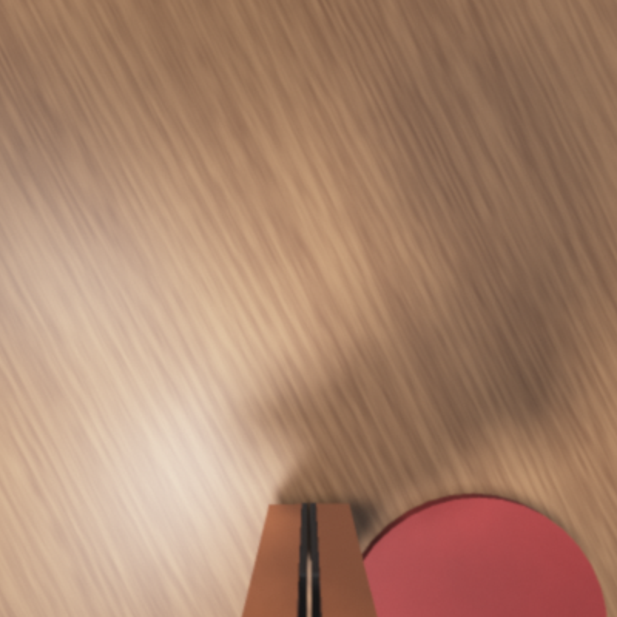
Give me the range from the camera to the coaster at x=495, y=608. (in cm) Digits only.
11.7
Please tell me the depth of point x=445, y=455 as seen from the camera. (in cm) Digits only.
12.6
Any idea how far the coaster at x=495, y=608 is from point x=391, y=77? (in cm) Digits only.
19.2
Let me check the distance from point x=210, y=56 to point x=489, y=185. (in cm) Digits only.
10.9
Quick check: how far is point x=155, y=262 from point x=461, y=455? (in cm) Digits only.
12.9
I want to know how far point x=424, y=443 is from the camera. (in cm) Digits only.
12.6
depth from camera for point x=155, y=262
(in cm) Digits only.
12.9
